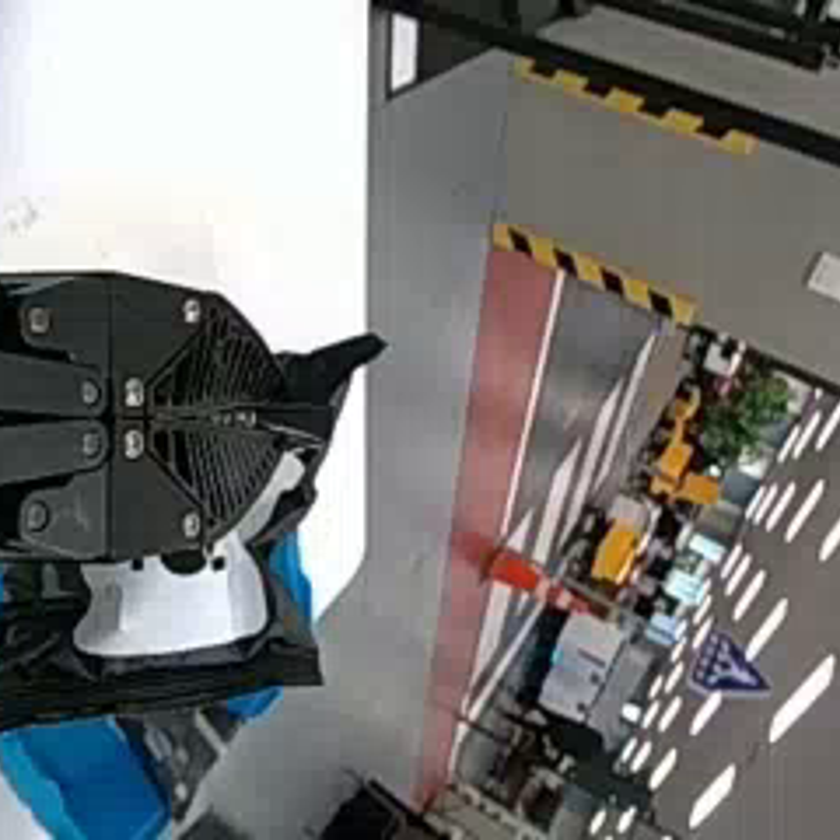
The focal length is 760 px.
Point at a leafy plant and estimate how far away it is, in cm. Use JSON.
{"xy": [750, 411], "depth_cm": 1052.8}
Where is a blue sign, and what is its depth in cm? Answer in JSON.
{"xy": [726, 673], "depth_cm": 462.9}
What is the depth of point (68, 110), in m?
0.350
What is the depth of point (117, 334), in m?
0.157
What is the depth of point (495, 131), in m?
2.498
